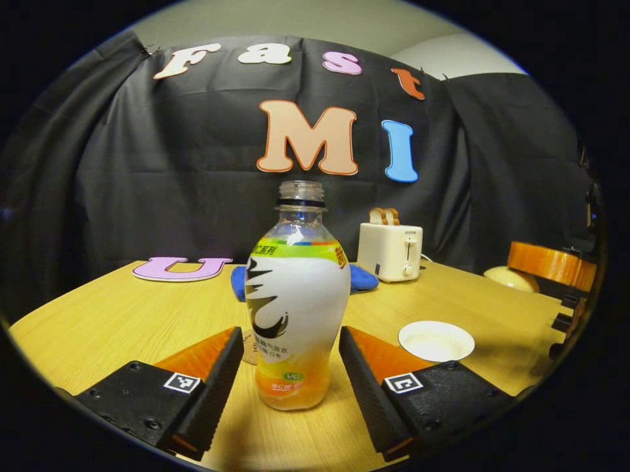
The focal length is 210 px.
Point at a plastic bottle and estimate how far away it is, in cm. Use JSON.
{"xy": [296, 266], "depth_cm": 10.7}
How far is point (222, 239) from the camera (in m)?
0.708
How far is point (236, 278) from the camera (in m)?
0.484
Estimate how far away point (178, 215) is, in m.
0.651
